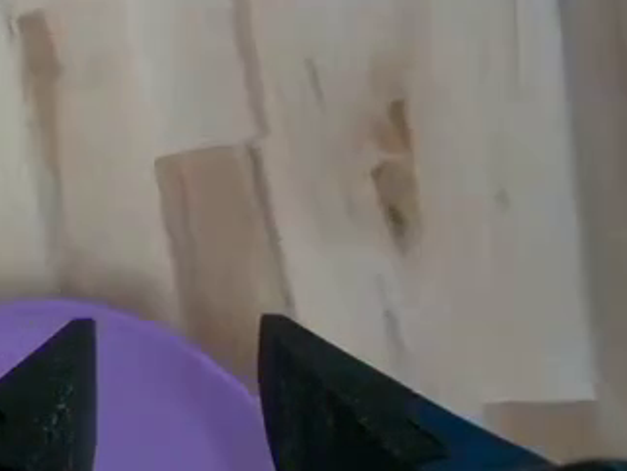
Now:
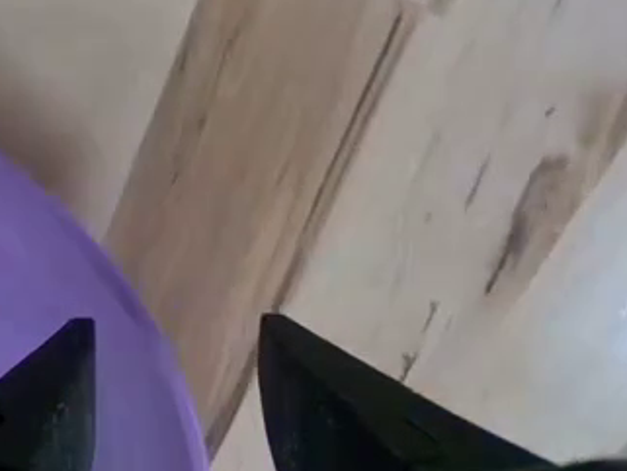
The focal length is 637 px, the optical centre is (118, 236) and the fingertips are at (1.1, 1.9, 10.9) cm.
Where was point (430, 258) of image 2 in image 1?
[354, 252]
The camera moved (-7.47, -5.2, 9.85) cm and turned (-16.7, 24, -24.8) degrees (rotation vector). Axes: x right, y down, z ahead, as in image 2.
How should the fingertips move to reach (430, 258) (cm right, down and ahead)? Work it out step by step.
Same point in image 1: (354, 252)
Lens distortion: small
Without the rotation = (354, 252) rotated by (16.7, -24, 24.8) degrees = (98, 109)
Parallax in x = 98 - 430 = -332 px
Pixels from centre = 98 - 118 = -20 px
Depth = (focal length * move right - pixels from centre * move ahead) / parallax = (637 * (-7.47) - (-20) * 9.85) / (-332) = (-4758.39 - (-197)) / (-332) = -4561.39 / (-332) = 13.7 cm
Right of the camera = (x - centre x) * depth / focal length = (430 - 118) * 13.7 / 637 = 6.7 cm
Down from the camera = (y - centre y) * depth / focal length = (258 - 236) * 13.7 / 637 = 0.5 cm
Offset = (right, down, depth) - fingertips = (6.7, 0.5, 13.7) - (1.1, 1.9, 10.9) = (5.6, -1.4, 2.8) cm
Is that point where the fingertips would close? no
